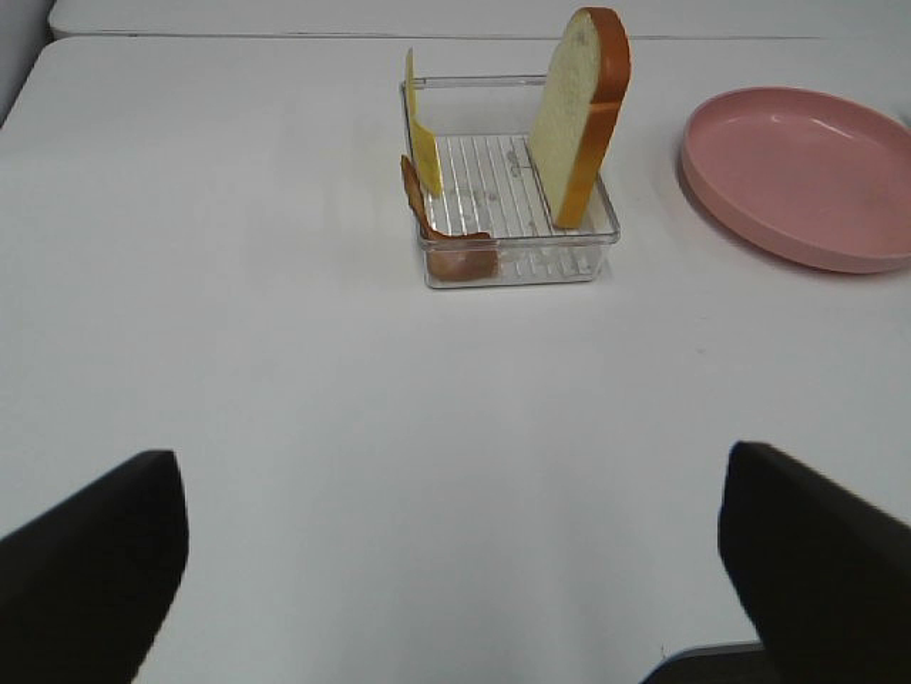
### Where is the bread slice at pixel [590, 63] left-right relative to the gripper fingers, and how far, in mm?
right 94mm

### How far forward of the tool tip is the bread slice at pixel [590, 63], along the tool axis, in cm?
approximately 38.2cm

